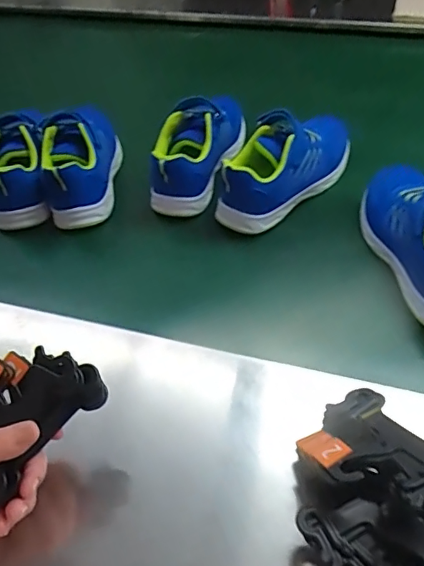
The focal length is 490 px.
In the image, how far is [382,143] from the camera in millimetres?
1055

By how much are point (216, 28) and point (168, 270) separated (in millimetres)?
563

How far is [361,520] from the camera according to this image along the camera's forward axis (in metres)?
0.32

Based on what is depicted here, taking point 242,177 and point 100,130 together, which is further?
point 100,130

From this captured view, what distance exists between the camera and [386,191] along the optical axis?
54.9 cm

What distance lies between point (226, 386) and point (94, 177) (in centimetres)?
101.7

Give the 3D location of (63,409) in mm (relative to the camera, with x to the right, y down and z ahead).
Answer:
(-107, 91, 355)

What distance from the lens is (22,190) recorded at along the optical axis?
0.62 meters

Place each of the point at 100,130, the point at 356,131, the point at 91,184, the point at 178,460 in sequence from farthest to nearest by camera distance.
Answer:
the point at 178,460 > the point at 356,131 > the point at 100,130 > the point at 91,184

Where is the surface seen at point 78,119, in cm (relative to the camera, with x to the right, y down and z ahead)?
(-17.1, -21.1, 64.6)

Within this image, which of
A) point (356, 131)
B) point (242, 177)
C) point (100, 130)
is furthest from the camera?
point (356, 131)

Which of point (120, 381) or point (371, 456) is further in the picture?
point (120, 381)

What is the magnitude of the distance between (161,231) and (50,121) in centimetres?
19.9

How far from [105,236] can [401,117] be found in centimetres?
69.6

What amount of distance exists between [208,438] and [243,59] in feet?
3.48

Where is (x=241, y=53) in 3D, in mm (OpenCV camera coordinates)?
(59, -455, 988)

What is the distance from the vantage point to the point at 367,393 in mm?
369

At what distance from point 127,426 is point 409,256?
46.95 inches

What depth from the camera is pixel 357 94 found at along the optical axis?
3.354 ft

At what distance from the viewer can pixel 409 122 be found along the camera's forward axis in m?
1.00

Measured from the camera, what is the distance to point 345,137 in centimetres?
65.7

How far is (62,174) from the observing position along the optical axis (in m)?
0.58

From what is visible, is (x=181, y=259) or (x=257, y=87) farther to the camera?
(x=257, y=87)
